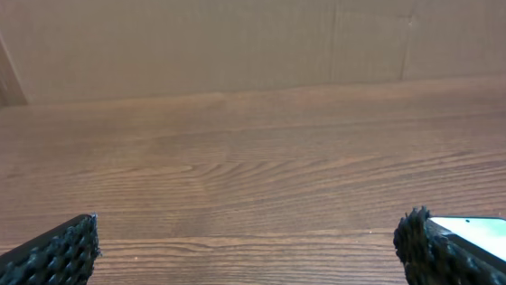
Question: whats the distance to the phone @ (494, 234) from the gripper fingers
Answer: about 0.296m

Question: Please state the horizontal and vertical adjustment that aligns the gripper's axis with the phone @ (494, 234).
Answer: right: 0.233m, then down: 0.132m

